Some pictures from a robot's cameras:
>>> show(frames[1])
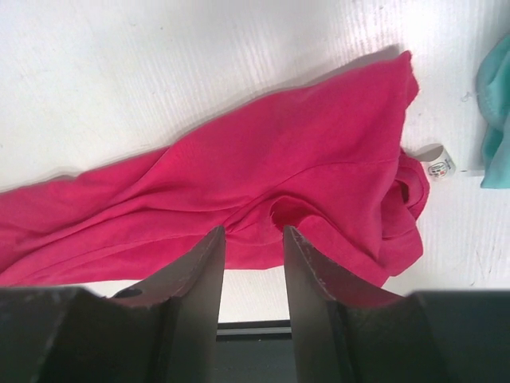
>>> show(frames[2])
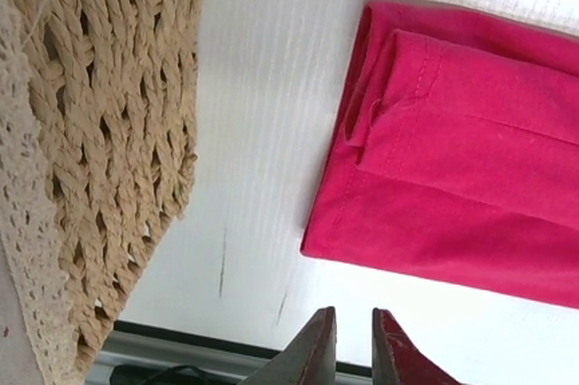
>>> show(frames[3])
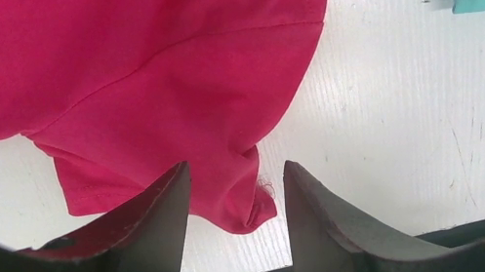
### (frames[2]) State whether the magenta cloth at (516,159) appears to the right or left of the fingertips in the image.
right

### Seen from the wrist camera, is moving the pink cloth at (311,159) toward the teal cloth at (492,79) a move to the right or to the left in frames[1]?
right

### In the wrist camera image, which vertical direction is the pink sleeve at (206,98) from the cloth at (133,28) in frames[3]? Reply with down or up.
down

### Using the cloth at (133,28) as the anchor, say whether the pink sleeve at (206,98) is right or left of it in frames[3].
right

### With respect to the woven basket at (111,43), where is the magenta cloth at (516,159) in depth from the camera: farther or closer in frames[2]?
farther

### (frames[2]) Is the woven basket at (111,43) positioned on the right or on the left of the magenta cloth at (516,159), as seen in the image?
left

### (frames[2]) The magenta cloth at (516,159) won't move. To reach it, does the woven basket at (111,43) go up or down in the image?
down

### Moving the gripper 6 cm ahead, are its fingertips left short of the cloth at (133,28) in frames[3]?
yes

